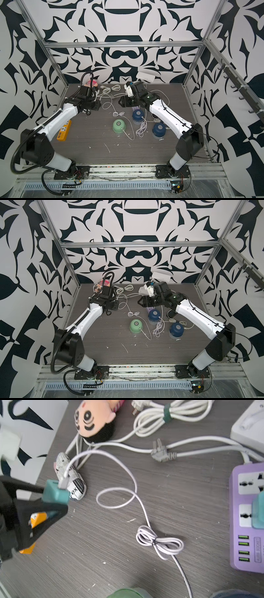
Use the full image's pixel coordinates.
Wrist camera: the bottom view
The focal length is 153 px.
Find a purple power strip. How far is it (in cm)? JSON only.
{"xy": [252, 547], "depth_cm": 22.4}
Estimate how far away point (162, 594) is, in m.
0.297
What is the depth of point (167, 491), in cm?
33.4
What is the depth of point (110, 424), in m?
0.403
